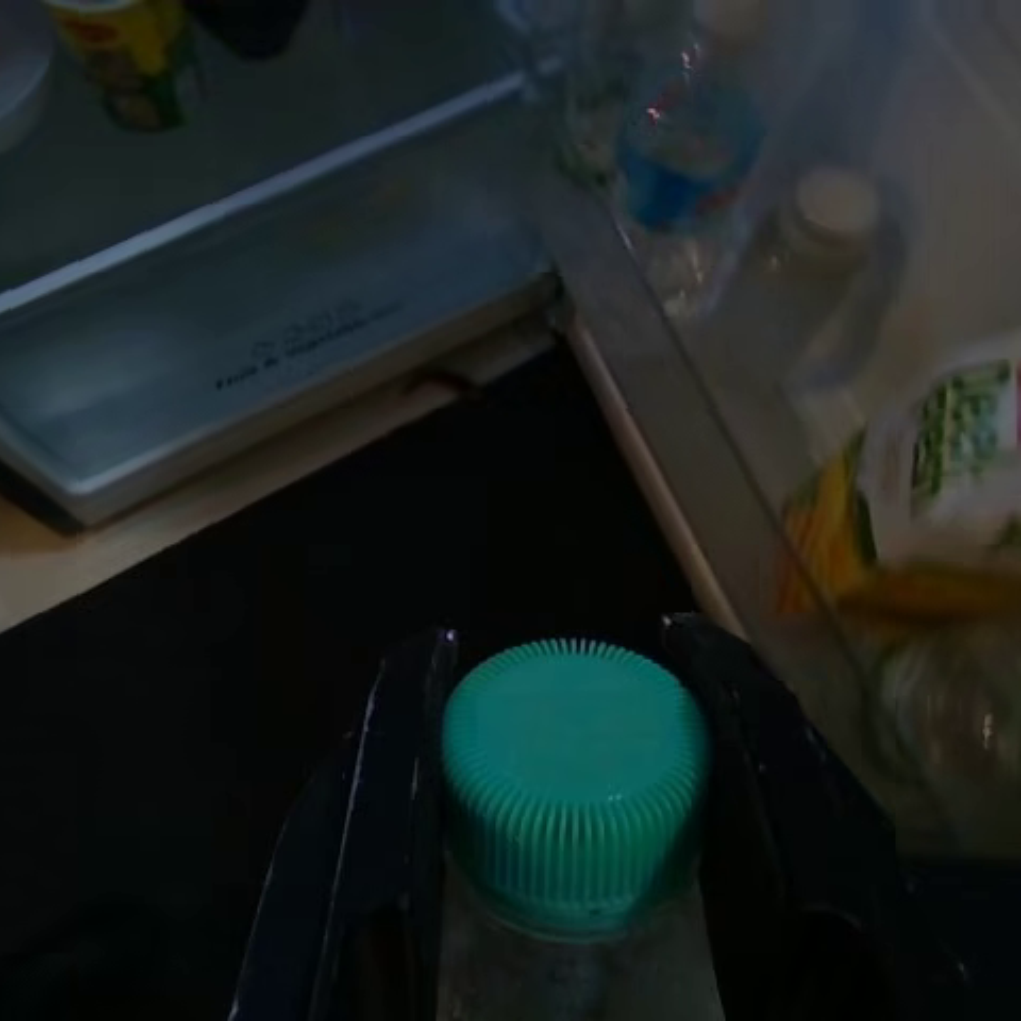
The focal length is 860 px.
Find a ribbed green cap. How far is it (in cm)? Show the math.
Location: (575, 739)
Endpoints: (575, 641), (575, 936)
Span in pixels = 936 - 641 = 295 px
Real span ~ 3.1 cm
Distance from the camera = focal length * real span / span in pixels = 860 * 3.1 / 295 = 9.0 cm
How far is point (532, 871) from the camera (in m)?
0.081
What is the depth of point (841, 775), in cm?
7.8
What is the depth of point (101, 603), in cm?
70.6
